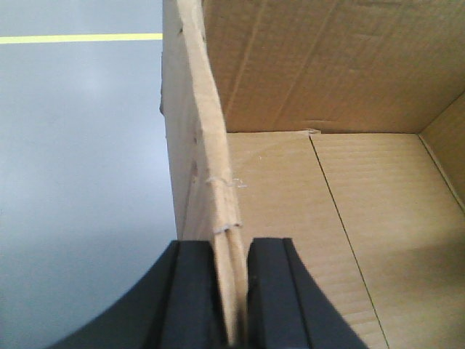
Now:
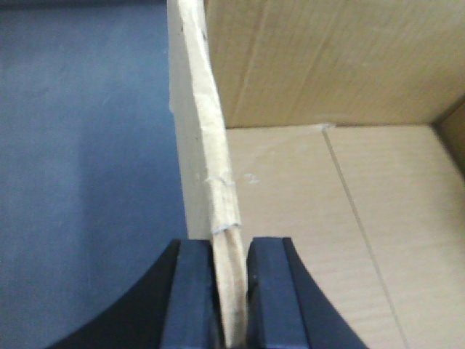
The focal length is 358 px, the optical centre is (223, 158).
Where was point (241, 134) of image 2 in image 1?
[235, 137]
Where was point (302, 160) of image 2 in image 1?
[296, 163]
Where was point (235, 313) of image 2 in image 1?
moved
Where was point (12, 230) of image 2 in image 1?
out of view
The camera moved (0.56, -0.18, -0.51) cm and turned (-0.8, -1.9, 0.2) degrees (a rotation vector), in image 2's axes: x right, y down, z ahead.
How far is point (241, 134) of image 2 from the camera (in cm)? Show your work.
Same point in image 1: (235, 137)
Lens distortion: small
Corrected for the turn = (235, 137) rotated by (0.8, 1.9, -0.2) degrees = (247, 132)
Disparity in x = 247 - 241 = 6 px, too small to triangulate
Estimated depth ≈ 35.4 cm
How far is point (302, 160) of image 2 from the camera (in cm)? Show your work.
Same point in image 1: (296, 163)
Lens distortion: small
Corrected for the turn = (296, 163) rotated by (0.8, 1.9, -0.2) degrees = (308, 158)
Disparity in x = 308 - 302 = 6 px, too small to triangulate
Estimated depth ≈ 35.1 cm
